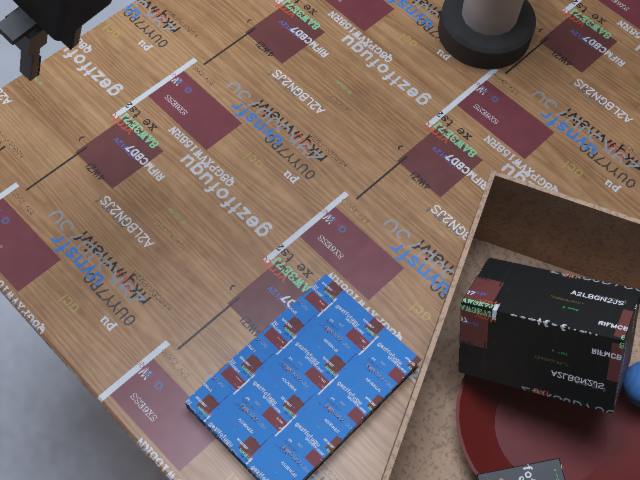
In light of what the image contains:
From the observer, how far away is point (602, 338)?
2.319ft

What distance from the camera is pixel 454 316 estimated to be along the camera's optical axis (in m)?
0.869

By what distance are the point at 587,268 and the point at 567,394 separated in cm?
17.4

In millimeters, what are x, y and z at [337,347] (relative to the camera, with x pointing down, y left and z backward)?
(100, -16, -832)

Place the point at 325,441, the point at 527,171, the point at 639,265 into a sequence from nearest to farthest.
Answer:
1. the point at 325,441
2. the point at 639,265
3. the point at 527,171

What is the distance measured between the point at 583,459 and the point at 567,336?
149 millimetres

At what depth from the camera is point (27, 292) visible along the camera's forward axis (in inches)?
34.22

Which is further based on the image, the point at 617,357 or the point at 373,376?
the point at 373,376

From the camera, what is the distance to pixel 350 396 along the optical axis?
0.810 meters

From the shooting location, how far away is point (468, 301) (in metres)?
0.753

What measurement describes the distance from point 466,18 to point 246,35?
249mm

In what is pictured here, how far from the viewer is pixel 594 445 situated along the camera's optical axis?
2.656 feet

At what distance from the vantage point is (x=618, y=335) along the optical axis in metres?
0.705

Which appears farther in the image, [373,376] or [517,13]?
[517,13]

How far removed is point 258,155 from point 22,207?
24.7 centimetres

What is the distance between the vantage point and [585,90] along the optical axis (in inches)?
39.68

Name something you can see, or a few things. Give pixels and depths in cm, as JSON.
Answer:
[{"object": "book", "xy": [303, 384], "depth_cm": 81.4}]

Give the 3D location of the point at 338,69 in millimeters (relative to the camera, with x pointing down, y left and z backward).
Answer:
(-192, -21, -1010)
